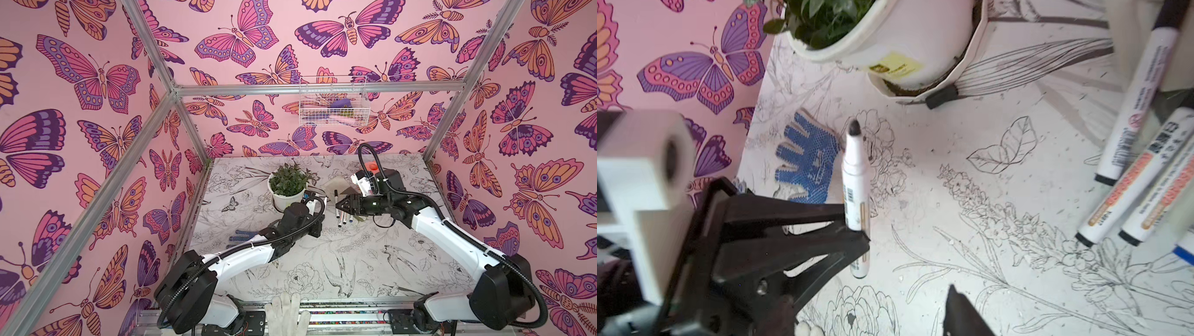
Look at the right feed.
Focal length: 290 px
Work out how far left or right the blue glove at (807, 157) is from the claw. Report lengths in inches. Say it as you would aloud. -> four inches left
Would the blue glove at (807, 157) remain out ahead of the end effector after it moves 9 inches forward? -> yes
